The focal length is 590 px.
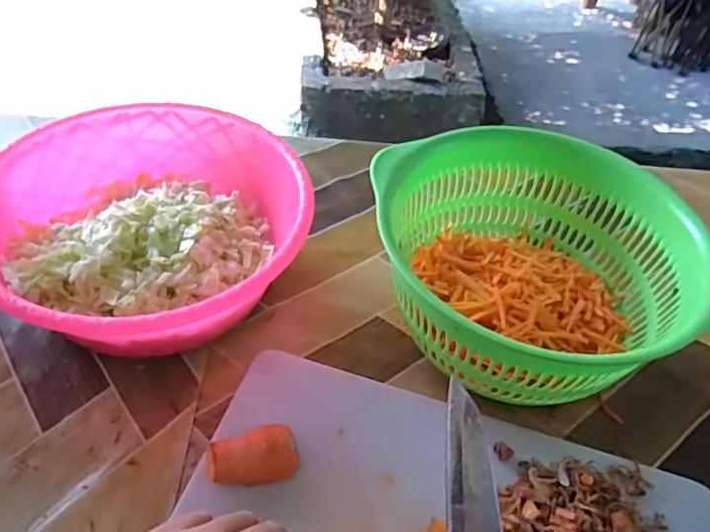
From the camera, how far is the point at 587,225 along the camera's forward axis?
0.488m

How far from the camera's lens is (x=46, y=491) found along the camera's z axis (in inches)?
14.26

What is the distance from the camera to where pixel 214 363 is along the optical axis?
43.8 centimetres

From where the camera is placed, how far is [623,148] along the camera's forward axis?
2.373 metres

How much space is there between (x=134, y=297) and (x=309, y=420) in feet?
0.479

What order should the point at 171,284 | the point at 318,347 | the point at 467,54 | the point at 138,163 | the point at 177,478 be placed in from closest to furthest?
the point at 177,478, the point at 171,284, the point at 318,347, the point at 138,163, the point at 467,54

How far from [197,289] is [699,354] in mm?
414

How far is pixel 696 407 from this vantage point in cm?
45.5

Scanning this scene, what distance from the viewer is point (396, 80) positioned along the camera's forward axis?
213.0cm

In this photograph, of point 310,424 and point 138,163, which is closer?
point 310,424

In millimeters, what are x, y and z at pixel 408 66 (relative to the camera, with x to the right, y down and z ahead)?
(201, -752, 2209)

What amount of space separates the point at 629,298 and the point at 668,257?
4.6 centimetres

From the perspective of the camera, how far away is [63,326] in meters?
0.347

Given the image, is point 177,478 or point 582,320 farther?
point 582,320

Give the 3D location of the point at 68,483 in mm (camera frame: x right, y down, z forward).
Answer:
(-181, 138, 367)

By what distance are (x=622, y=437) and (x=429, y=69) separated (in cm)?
195.0

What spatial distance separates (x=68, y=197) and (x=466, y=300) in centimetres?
34.6

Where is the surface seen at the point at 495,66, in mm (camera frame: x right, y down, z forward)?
(624, -889, 2631)

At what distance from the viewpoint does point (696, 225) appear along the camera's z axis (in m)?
0.406

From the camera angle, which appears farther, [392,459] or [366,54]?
[366,54]

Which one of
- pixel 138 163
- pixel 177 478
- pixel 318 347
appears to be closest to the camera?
pixel 177 478

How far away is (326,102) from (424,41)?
53.5cm

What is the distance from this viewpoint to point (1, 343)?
43.1cm
